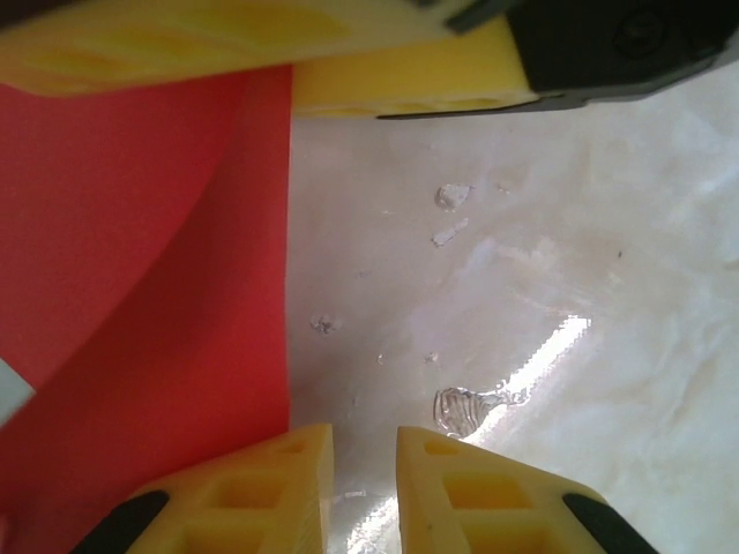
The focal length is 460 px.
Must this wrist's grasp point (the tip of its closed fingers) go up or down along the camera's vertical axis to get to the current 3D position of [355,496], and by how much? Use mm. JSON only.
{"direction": "down", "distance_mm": 23}

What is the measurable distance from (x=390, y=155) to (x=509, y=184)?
0.033 meters

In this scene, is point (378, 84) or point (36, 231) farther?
point (36, 231)

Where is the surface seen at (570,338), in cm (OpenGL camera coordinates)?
(5.7, -1.6, -12.4)

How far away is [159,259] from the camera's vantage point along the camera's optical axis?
10.7cm

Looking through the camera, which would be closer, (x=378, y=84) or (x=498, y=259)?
(x=378, y=84)

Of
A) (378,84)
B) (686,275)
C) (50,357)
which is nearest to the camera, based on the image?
(378,84)

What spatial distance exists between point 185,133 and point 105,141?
0.064 ft

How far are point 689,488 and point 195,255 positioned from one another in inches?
5.87

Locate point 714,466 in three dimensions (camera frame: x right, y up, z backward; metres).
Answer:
(0.101, -0.053, -0.128)

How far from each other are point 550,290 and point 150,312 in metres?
0.102

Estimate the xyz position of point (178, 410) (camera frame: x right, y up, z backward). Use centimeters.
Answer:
(-4.3, -3.0, -10.5)

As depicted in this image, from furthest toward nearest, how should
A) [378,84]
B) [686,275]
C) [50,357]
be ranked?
1. [686,275]
2. [50,357]
3. [378,84]

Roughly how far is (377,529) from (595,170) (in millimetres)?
114

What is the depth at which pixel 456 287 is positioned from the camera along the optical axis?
121 millimetres

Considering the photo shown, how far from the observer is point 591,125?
4.88 inches

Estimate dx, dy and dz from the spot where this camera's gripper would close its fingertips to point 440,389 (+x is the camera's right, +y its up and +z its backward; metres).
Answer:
(0.020, 0.005, -0.027)

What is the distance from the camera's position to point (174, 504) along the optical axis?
0.060 meters

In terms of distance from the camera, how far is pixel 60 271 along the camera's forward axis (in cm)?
10.5

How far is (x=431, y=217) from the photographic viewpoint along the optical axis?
12.0cm

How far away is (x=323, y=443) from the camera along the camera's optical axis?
0.080 metres

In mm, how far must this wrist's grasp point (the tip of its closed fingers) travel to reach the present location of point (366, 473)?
31

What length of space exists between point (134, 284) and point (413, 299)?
0.069 metres

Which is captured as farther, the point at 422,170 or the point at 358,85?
the point at 422,170

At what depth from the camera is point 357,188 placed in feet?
0.389

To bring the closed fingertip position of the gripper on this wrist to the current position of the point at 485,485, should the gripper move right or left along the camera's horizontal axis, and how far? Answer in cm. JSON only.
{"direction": "right", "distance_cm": 1.9}

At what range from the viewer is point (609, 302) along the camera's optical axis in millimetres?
125
